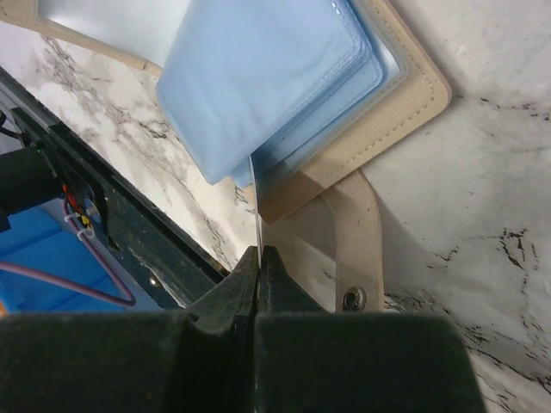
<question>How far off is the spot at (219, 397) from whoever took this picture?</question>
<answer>About 5.5 centimeters</answer>
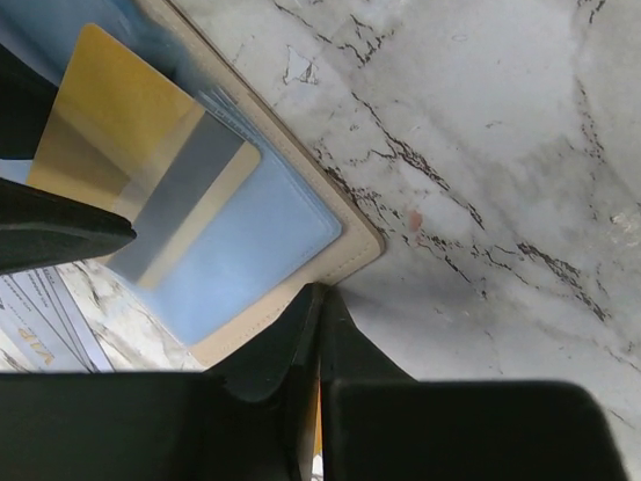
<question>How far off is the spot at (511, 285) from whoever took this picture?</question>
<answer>About 12.1 centimeters</answer>
